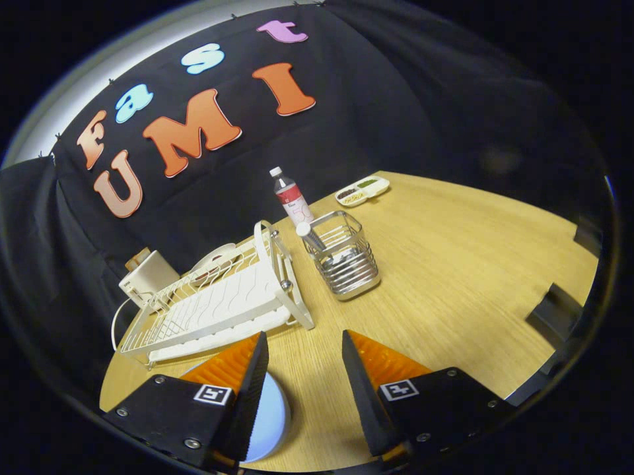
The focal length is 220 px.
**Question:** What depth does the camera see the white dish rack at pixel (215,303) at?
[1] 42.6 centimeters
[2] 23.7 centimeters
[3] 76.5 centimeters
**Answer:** [1] 42.6 centimeters

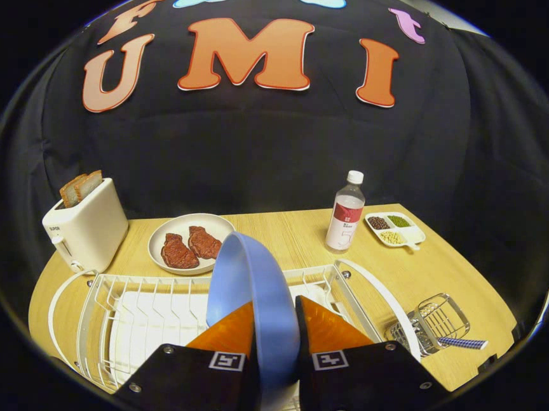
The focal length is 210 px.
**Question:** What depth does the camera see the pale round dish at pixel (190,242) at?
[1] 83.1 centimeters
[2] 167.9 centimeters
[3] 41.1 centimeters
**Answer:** [3] 41.1 centimeters

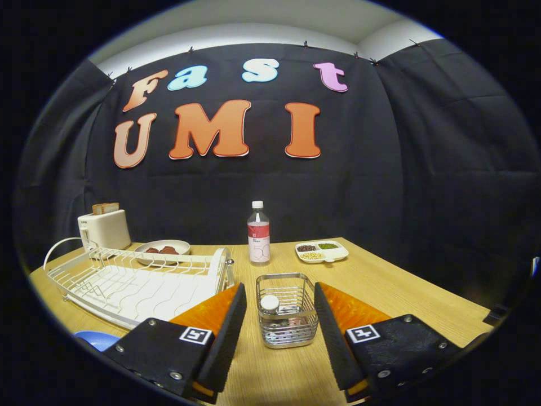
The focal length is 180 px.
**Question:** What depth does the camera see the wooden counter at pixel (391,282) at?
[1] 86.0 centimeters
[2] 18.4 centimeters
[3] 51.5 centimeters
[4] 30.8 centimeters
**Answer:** [4] 30.8 centimeters

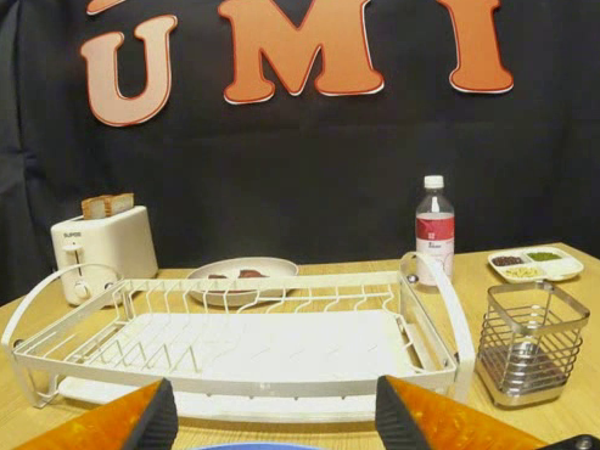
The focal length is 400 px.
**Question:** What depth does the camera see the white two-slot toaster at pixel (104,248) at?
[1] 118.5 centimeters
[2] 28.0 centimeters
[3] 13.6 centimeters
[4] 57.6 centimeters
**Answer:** [4] 57.6 centimeters

